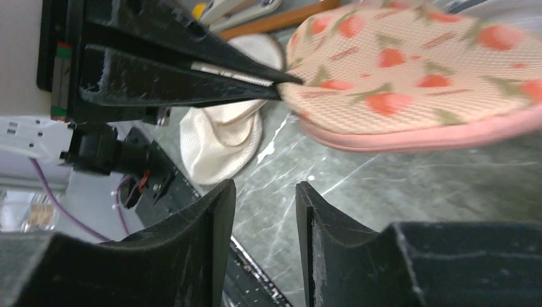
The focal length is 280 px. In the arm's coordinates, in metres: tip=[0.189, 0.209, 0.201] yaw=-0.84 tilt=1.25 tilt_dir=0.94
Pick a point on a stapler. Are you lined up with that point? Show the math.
Stapler: pixel (226, 13)
Going straight down, the gripper lands at: (366, 215)
Offset right in the image ≈ -0.186 m
Offset up in the image ≈ 0.340 m
Image right, in the arm's axes = (cos(yaw), sin(yaw)) = (cos(-0.84), sin(-0.84)) = (0.667, -0.745)
Image up, in the arm's axes = (-sin(yaw), cos(yaw)) = (0.745, 0.667)
Move = offset right · image right + offset up · image up = -0.186 · (0.667, -0.745) + 0.340 · (0.745, 0.667) = (0.129, 0.365) m
New position = tip + move = (0.189, 0.209) + (0.129, 0.365) = (0.318, 0.574) m
Distance to move = √(0.129² + 0.365²) = 0.387 m
Lined up (within 0.02 m)? 0.387 ≥ 0.02, so no
